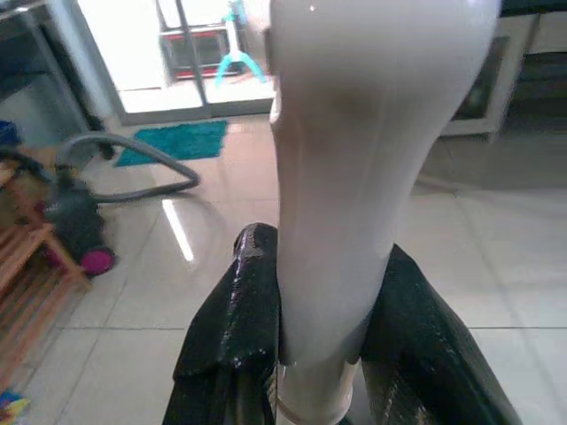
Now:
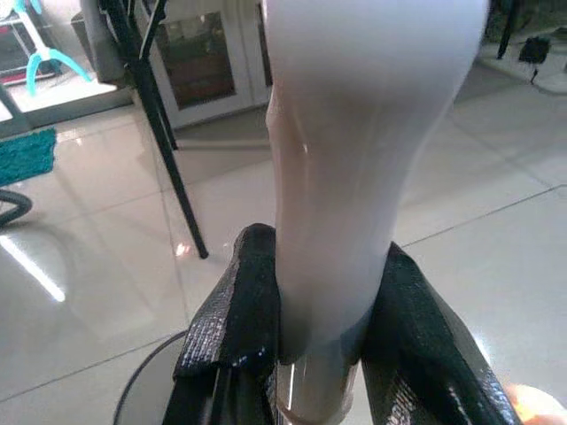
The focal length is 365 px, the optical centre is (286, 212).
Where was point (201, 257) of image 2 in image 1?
hidden
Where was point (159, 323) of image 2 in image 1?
hidden
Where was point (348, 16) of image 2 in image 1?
on the gripper
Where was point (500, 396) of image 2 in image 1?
on the gripper
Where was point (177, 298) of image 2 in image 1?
hidden
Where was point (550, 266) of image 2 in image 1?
out of view
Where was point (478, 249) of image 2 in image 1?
out of view
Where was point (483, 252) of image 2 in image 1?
out of view
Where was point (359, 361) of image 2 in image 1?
on the gripper
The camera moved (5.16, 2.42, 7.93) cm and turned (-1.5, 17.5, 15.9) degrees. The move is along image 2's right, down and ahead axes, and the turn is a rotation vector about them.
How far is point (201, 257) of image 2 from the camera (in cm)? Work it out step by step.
In image 1: hidden, so can't triangulate
Depth ≈ 94.1 cm
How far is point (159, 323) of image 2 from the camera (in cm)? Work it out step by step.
In image 1: hidden, so can't triangulate
Depth ≈ 83.1 cm
